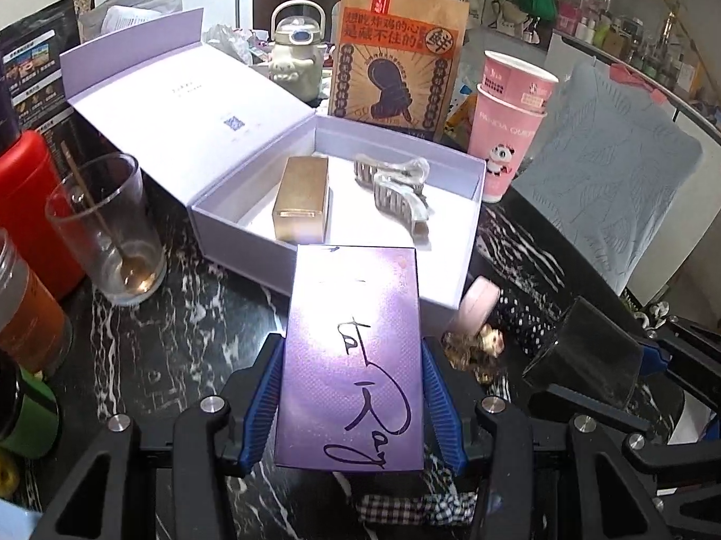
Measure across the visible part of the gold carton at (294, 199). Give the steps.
Real span ≈ 4.8 cm
Endpoints: (276, 198), (328, 201)
Apparent span = √((328 - 276)² + (201 - 198)²) = 52 px
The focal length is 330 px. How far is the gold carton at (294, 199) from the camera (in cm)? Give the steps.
Distance = focal length × real span / apparent span = 330 × 4.8 / 52 = 30.5 cm
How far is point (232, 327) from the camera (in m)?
0.238
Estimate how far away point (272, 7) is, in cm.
281.1
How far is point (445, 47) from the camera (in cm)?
31.1
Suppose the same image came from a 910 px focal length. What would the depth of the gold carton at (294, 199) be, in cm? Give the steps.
Distance = focal length × real span / apparent span = 910 × 4.8 / 52 = 84.0 cm
